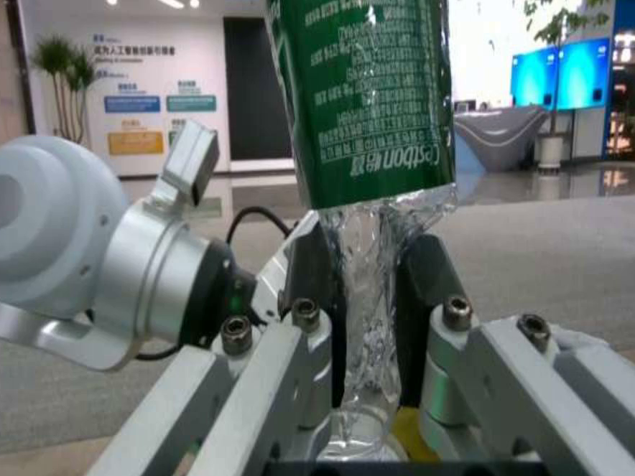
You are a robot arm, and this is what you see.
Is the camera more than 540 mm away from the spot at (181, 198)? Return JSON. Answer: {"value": false}
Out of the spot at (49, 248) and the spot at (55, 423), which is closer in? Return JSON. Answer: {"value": "spot at (49, 248)"}
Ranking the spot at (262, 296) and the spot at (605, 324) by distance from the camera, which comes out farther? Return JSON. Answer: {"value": "spot at (605, 324)"}
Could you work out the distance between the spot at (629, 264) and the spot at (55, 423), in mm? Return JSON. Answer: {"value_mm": 2249}
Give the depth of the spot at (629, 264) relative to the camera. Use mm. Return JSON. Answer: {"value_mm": 1596}
